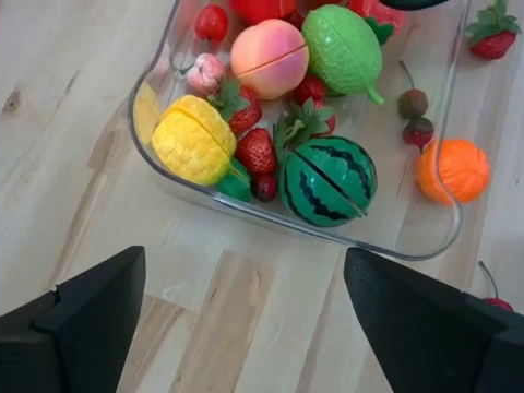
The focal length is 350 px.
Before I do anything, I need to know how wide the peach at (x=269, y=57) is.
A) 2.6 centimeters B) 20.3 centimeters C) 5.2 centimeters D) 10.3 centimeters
C
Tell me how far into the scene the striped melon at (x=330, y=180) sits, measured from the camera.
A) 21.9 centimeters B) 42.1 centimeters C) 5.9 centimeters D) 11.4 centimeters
A
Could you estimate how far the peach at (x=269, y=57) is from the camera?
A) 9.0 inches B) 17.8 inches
A
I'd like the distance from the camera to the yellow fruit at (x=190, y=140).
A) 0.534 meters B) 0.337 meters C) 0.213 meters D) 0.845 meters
C
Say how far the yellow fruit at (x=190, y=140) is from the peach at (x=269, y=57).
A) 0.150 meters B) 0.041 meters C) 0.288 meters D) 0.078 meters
D
